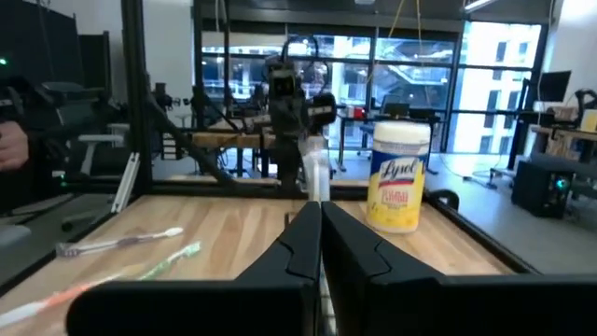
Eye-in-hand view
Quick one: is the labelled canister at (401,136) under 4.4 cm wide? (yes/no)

no

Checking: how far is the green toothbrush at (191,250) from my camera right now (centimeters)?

around 49.2 cm

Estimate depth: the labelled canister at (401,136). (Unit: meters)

around 0.556 m

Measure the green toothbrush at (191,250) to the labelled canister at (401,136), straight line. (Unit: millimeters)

around 415 mm

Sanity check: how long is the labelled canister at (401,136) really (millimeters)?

around 215 mm

